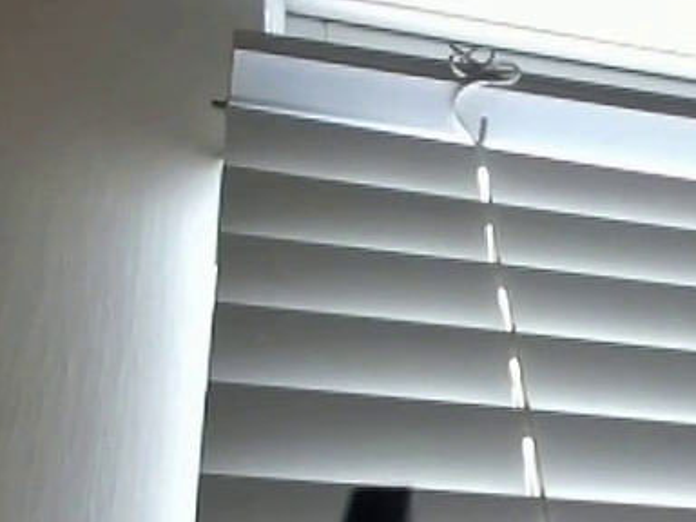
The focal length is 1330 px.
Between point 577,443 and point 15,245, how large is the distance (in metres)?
0.25

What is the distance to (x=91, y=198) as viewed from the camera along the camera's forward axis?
0.60 metres

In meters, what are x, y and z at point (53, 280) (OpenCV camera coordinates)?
(-0.116, 0.009, 0.553)

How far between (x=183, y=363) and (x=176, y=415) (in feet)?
0.10

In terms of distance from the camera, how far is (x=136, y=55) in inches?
27.43

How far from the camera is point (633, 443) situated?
47.3 centimetres

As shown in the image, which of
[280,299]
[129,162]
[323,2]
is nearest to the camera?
[280,299]

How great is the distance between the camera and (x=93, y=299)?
1.793 feet

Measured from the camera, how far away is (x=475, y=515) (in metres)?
0.43

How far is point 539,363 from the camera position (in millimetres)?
502

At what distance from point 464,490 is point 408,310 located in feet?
0.31

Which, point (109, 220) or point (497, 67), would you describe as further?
point (497, 67)

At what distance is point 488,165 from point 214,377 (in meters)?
0.20

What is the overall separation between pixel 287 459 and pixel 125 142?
0.24m

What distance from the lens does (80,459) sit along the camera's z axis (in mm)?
478

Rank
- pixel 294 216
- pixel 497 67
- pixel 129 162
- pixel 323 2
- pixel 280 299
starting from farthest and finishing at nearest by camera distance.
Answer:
pixel 323 2, pixel 497 67, pixel 129 162, pixel 294 216, pixel 280 299

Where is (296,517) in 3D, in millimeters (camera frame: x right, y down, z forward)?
(-16, 81, 419)

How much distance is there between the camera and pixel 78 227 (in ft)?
1.90

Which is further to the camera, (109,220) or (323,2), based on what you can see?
(323,2)

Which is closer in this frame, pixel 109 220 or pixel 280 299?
pixel 280 299

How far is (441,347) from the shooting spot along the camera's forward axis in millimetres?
499

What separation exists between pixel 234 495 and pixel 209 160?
24.0cm

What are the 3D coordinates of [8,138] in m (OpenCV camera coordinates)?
(-0.149, -0.053, 0.624)
